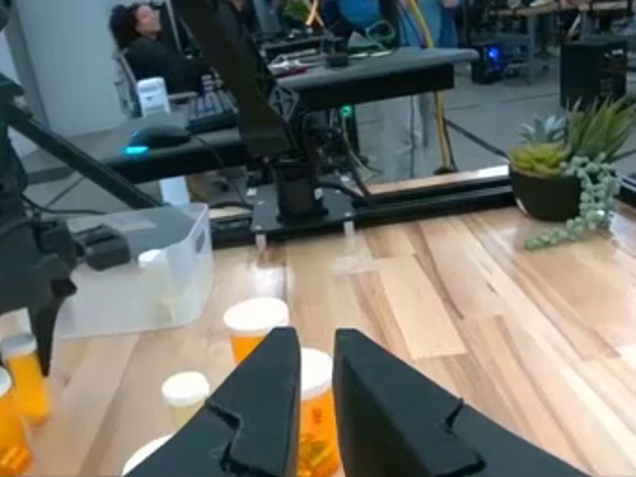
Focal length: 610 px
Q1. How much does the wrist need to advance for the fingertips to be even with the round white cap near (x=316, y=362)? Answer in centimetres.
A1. about 20.9 centimetres

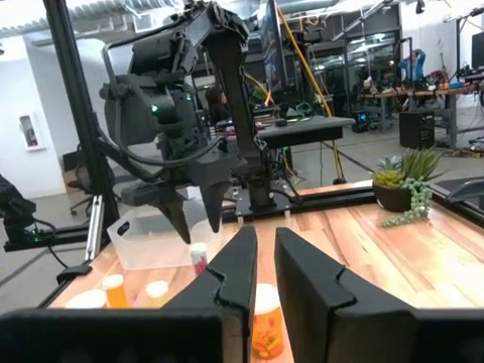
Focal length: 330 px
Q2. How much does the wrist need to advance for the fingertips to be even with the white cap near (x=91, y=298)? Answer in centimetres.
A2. about 22.4 centimetres

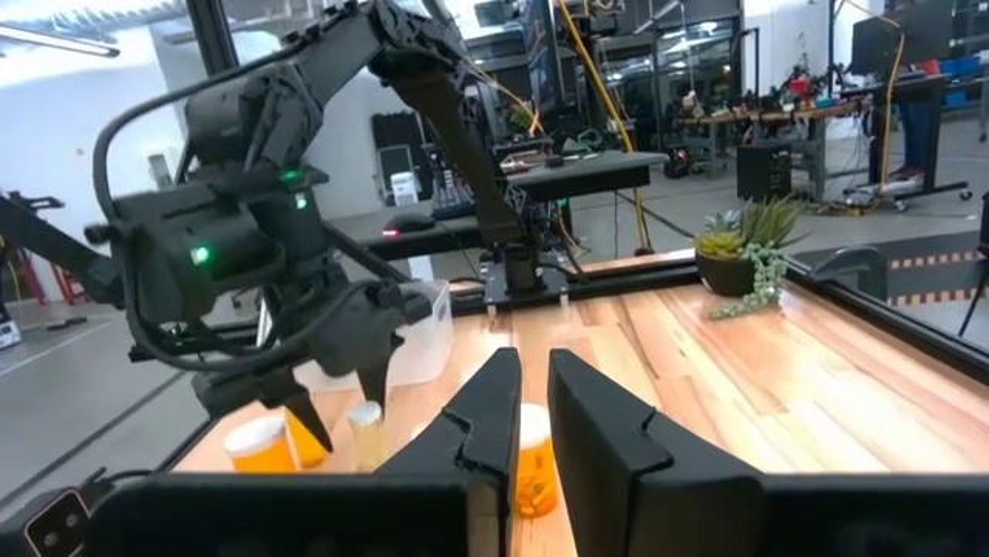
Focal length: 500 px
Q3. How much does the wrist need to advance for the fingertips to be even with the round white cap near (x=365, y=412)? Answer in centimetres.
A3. about 26.0 centimetres

